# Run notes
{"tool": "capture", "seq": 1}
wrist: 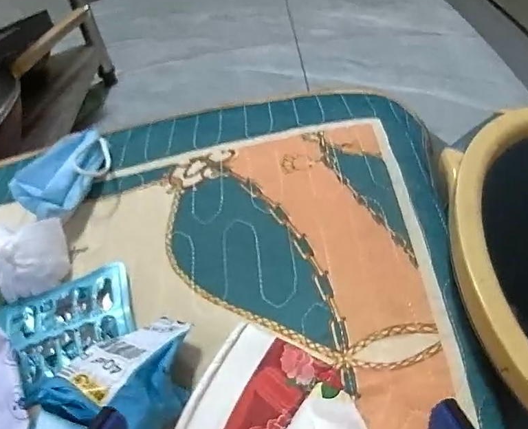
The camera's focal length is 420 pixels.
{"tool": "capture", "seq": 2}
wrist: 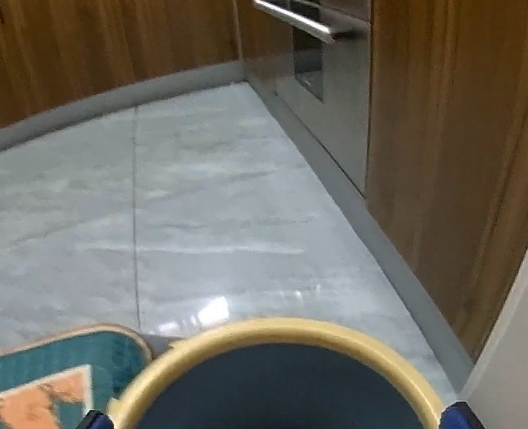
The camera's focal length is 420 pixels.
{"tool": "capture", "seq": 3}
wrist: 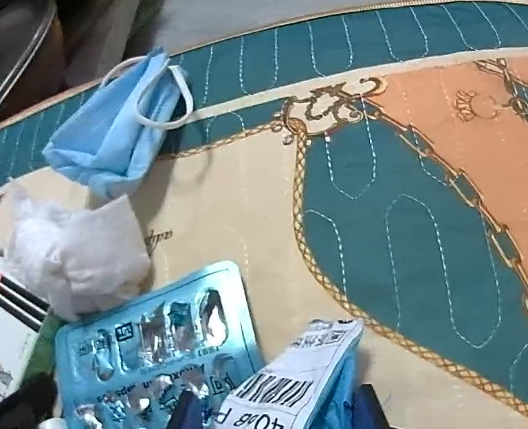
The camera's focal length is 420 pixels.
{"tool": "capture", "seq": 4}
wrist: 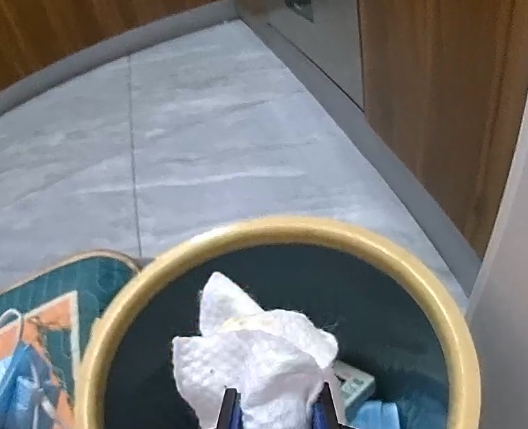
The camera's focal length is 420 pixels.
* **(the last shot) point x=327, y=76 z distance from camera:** 83.4 cm
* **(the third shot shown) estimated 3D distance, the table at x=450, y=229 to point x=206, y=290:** 9.7 cm
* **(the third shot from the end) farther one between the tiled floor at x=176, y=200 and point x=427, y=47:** the tiled floor at x=176, y=200
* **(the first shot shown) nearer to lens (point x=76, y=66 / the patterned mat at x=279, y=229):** the patterned mat at x=279, y=229
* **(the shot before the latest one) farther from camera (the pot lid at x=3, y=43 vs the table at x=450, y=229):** the pot lid
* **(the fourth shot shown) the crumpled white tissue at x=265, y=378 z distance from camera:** 11.1 cm
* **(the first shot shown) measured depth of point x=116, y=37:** 109.7 cm
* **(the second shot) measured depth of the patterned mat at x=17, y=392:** 33.3 cm
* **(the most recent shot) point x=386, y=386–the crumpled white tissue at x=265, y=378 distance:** 29.9 cm
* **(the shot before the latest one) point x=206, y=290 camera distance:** 16.3 cm
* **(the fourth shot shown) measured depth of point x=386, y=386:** 36.3 cm
